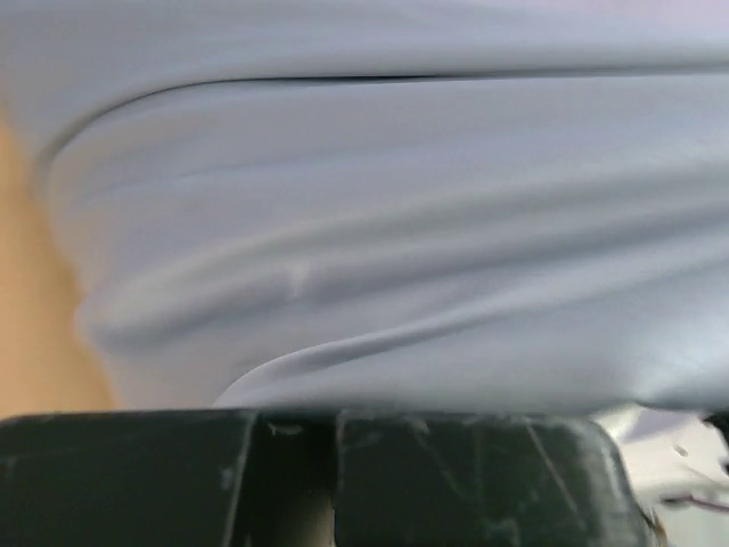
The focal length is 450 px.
[request] Can you tell if pixel (x=104, y=421) is more than 2 in away from the camera? Answer in JSON.
[reply] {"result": false}
[request] How far from pixel (x=474, y=459) is pixel (x=119, y=421)? Measure in inches. A rough figure will do. Answer in JSON.
[reply] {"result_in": 1}
[request] Quick sanity check: pixel (x=218, y=525) more than 0.65 in out from the camera? Answer in JSON.
[reply] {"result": true}
